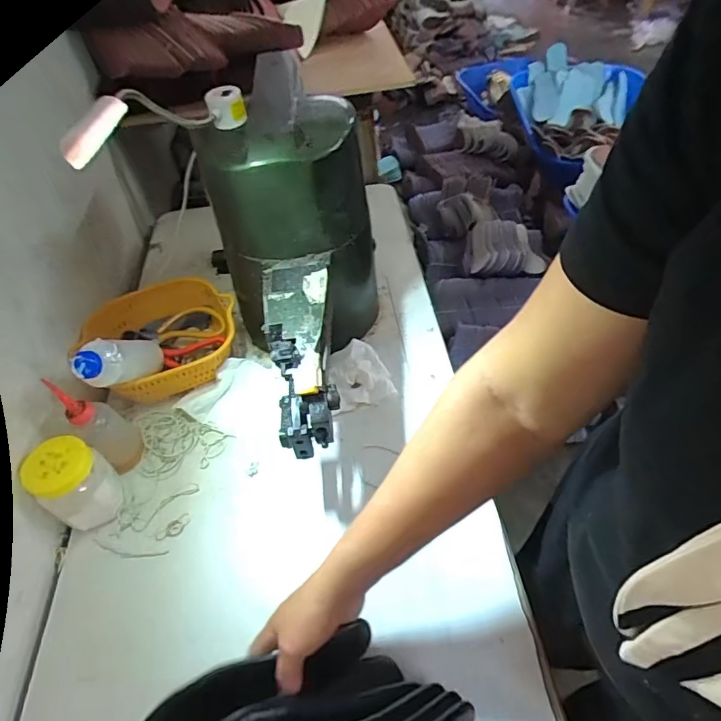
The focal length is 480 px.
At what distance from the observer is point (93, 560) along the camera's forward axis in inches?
22.00

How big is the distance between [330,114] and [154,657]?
0.657 metres

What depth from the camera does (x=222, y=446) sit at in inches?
25.99

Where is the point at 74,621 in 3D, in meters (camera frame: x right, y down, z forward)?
(-0.309, 0.282, 0.520)

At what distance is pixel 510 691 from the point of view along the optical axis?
18.16 inches

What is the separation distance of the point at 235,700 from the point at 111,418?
370mm

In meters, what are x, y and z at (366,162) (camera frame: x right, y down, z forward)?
(0.012, -0.425, 1.036)

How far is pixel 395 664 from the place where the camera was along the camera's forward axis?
0.467 metres

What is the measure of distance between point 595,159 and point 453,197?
19.87 inches

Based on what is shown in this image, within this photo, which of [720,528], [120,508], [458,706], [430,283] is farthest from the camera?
[430,283]

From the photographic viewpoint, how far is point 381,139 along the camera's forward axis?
2.325 metres

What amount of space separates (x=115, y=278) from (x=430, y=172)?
1.588m

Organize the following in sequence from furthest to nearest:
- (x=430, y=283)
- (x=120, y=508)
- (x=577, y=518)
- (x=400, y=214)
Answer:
(x=430, y=283) → (x=400, y=214) → (x=120, y=508) → (x=577, y=518)

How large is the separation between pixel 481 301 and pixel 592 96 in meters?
0.964

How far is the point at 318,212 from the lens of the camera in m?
0.587

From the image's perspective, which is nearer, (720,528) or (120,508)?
(720,528)

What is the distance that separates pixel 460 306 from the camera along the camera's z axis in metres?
1.475

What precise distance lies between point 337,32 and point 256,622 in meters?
1.151

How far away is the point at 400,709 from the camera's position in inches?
16.30

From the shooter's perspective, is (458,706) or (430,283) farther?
(430,283)

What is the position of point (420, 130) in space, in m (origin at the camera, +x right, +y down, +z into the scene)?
(0.268, -1.027, 2.155)

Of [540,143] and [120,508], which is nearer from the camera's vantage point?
[120,508]

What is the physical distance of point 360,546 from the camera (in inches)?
15.85
